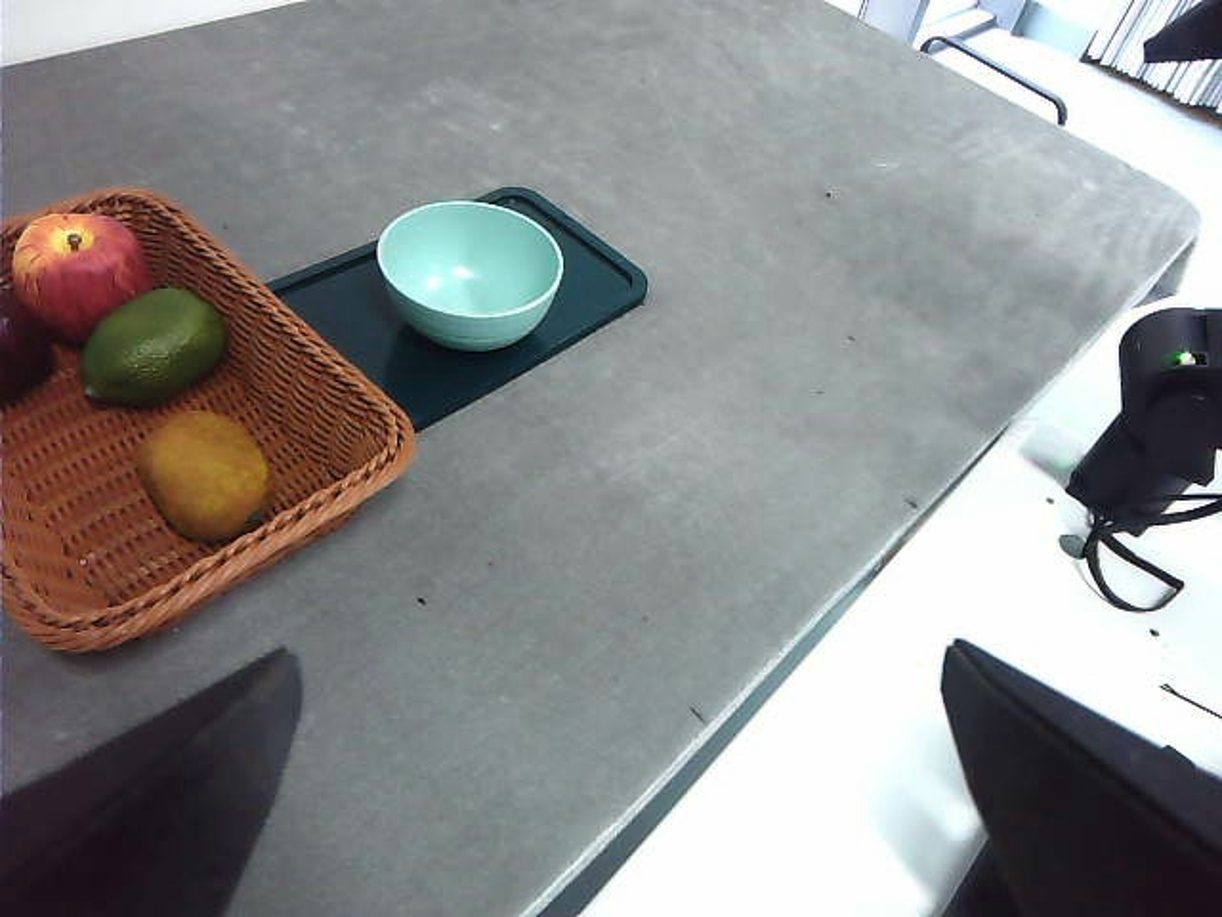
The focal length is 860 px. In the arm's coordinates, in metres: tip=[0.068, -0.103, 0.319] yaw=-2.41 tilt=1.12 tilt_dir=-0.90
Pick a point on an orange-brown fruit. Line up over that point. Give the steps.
Orange-brown fruit: at (207, 476)
Where the gripper would land: below the image
Gap right in the image: about -0.179 m
Gap up in the image: about 0.227 m
Image right, in the arm's axes = (cos(yaw), sin(yaw)) = (cos(-2.41), sin(-2.41)) = (-0.744, -0.668)
Image up, in the arm's axes = (-sin(yaw), cos(yaw)) = (0.668, -0.744)
Move = gap right * image right + gap up * image up = -0.179 * (-0.744, -0.668) + 0.227 * (0.668, -0.744) = (0.285, -0.049) m
Target = tip + move = (0.068, -0.103) + (0.285, -0.049) = (0.353, -0.152) m
Distance to move = sqrt(0.285^2 + (-0.049)^2) = 0.289 m
Already lined up (within 0.02 m)? 0.289 >= 0.02, so no
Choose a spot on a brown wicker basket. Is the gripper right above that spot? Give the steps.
Brown wicker basket: at (319, 425)
Where the gripper would land: below the image
Gap right in the image: about -0.143 m
Gap up in the image: about 0.290 m
Image right, in the arm's axes = (cos(yaw), sin(yaw)) = (cos(-2.41), sin(-2.41)) = (-0.744, -0.668)
Image up, in the arm's axes = (-sin(yaw), cos(yaw)) = (0.668, -0.744)
Move = gap right * image right + gap up * image up = -0.143 * (-0.744, -0.668) + 0.290 * (0.668, -0.744) = (0.300, -0.120) m
Target = tip + move = (0.068, -0.103) + (0.300, -0.120) = (0.368, -0.223) m
Distance to move = sqrt(0.300^2 + (-0.120)^2) = 0.323 m
Lined up (within 0.02 m)? 0.323 >= 0.02, so no
